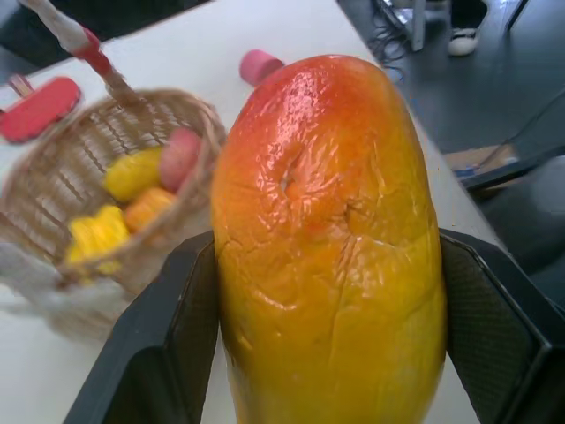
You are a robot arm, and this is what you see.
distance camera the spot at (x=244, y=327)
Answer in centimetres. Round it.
Approximately 7cm.
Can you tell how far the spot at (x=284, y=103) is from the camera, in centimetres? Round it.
Approximately 8cm.
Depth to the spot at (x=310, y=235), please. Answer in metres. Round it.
Approximately 0.07m.
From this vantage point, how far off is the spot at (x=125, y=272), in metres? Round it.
Approximately 0.20m.
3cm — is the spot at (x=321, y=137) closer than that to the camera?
No.
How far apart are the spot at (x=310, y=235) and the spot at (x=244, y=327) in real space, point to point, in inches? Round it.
Approximately 1in.
